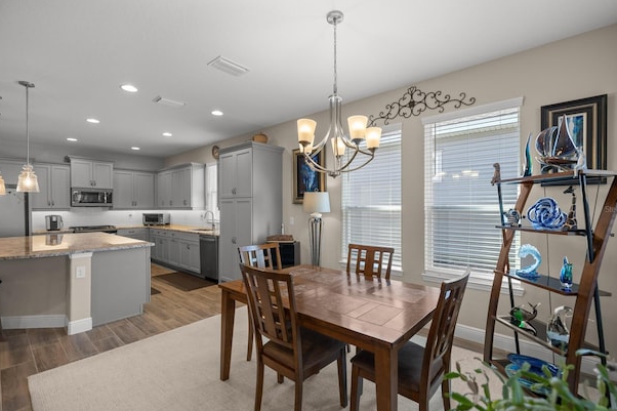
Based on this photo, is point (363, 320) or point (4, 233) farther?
point (4, 233)

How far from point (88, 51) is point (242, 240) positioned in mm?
2888

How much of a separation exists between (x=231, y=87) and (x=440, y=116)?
2.35 m

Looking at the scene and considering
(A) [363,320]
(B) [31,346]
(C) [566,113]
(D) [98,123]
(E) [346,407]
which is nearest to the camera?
(A) [363,320]

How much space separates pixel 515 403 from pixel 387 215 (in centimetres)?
317

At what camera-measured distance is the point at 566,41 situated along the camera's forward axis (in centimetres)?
246

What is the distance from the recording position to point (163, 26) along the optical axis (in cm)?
232

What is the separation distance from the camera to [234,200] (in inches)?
192

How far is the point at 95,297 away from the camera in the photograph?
335 cm

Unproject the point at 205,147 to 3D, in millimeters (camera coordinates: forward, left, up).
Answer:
(6652, 2266, 1287)

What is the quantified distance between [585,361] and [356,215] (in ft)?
8.18

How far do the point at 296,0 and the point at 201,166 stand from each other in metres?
5.18

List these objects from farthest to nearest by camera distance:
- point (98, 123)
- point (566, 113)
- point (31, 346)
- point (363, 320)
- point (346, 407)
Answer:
point (98, 123), point (31, 346), point (566, 113), point (346, 407), point (363, 320)

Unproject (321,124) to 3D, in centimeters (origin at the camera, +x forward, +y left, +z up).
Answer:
(426, -19, 115)

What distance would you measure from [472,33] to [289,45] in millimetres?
1498

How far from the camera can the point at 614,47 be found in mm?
2260

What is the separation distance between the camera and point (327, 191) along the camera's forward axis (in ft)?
13.8

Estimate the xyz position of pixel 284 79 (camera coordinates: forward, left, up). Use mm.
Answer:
(3258, 258, 1364)

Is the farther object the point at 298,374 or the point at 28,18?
the point at 28,18

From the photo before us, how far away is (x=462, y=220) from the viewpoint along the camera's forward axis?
3041 mm

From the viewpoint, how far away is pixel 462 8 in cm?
211

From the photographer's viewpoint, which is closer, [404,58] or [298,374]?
[298,374]

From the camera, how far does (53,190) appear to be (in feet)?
20.7
